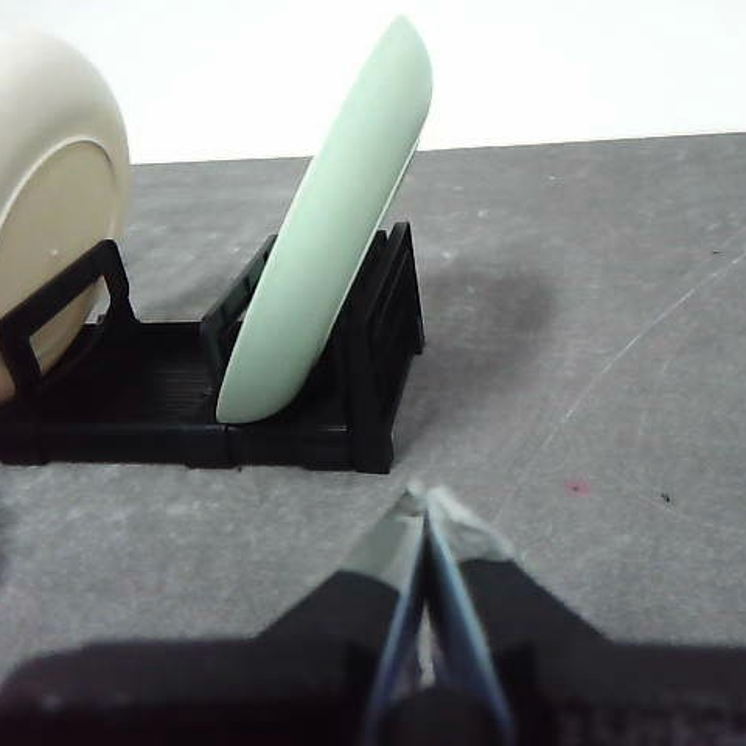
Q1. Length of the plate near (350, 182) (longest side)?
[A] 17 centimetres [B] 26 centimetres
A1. A

